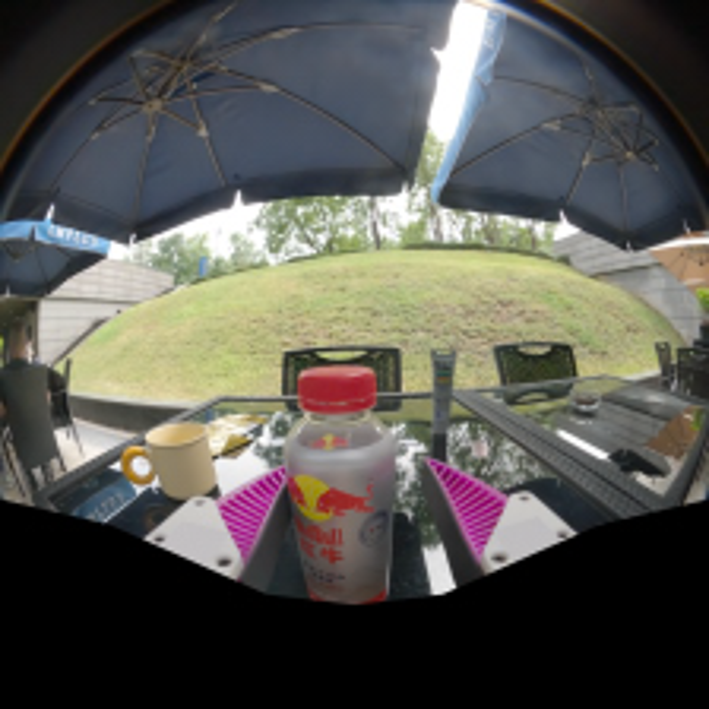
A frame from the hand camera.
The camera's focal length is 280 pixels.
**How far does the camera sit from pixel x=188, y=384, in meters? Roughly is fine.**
around 3.16 meters

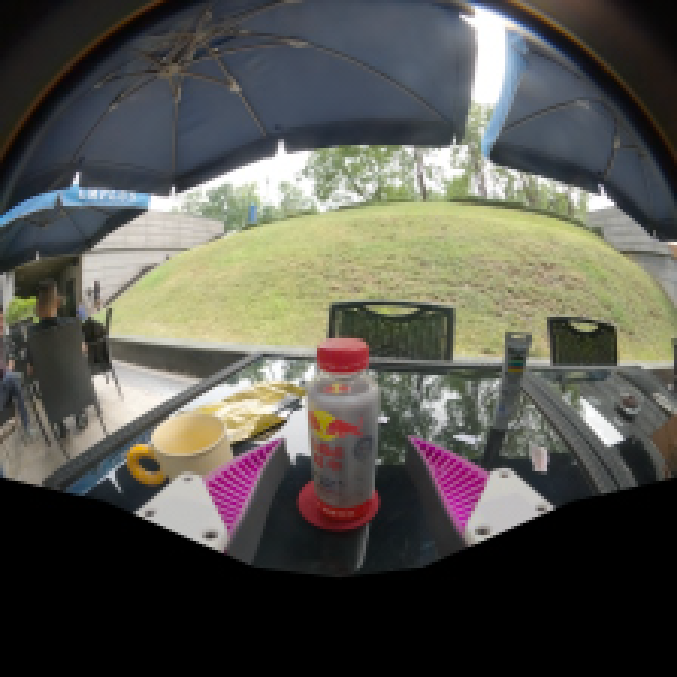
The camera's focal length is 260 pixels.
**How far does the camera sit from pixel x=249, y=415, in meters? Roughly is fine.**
around 0.43 meters

